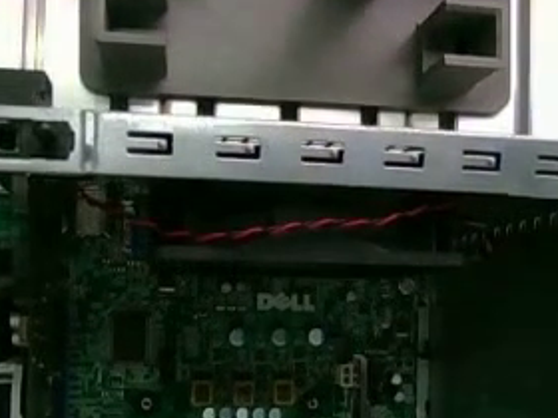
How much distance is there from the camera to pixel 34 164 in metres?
0.20

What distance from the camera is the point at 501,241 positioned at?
299 mm

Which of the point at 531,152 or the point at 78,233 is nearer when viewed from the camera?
the point at 531,152

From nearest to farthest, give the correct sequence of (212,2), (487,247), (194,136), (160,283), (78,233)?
(194,136), (487,247), (78,233), (160,283), (212,2)

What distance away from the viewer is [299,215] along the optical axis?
8.61 inches

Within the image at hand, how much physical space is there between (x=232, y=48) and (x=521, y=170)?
0.20 metres

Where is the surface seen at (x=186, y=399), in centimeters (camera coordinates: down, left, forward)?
(8.5, 4.1, 34.9)

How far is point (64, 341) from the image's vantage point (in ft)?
1.10

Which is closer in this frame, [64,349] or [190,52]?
[64,349]

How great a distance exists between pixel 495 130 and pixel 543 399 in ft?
0.58

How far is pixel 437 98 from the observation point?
0.39 meters

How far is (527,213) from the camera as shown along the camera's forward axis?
27.7 cm

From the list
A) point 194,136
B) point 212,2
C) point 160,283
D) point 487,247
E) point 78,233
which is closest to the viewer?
point 194,136

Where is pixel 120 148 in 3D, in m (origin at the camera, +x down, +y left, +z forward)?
(-0.015, 0.039, 0.202)

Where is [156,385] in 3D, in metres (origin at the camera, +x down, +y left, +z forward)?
(0.079, 0.055, 0.348)

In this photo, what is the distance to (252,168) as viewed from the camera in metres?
0.21

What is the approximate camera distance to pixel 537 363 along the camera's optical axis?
26.2cm

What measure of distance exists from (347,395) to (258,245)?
166 millimetres

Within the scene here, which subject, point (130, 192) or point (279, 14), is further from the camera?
point (279, 14)

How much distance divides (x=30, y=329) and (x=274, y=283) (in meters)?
0.12

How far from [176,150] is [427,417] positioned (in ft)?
0.73

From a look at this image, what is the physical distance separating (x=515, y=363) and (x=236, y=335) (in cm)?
12.8

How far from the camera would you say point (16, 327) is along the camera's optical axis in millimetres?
286
